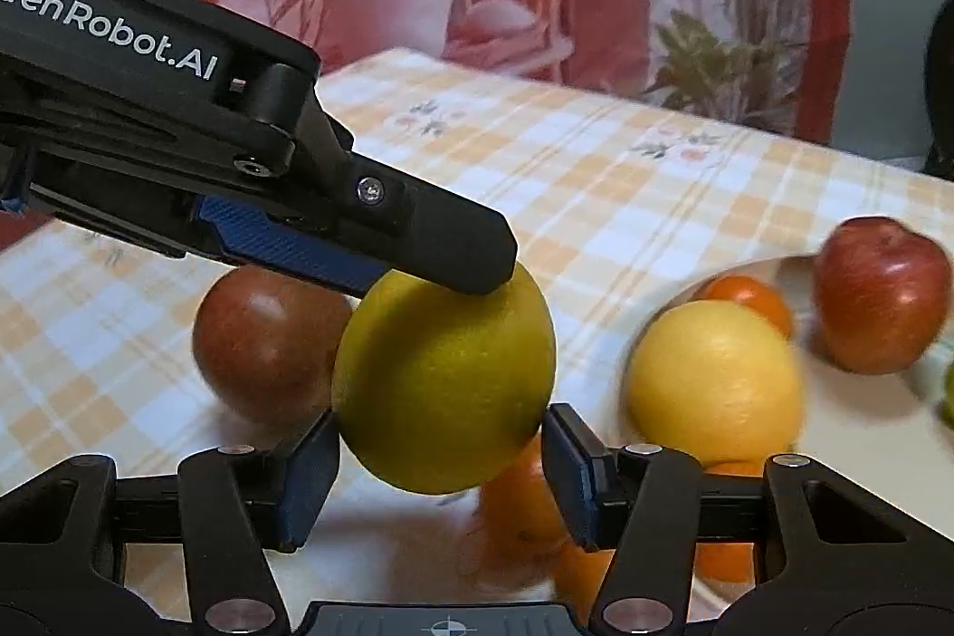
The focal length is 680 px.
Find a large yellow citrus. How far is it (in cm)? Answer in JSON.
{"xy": [443, 380], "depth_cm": 13.0}
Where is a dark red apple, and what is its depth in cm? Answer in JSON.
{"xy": [268, 331], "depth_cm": 23.1}
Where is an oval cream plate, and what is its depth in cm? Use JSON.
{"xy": [886, 433], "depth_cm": 21.0}
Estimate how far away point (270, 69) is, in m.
0.090
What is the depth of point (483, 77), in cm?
57.6
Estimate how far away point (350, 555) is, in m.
0.208
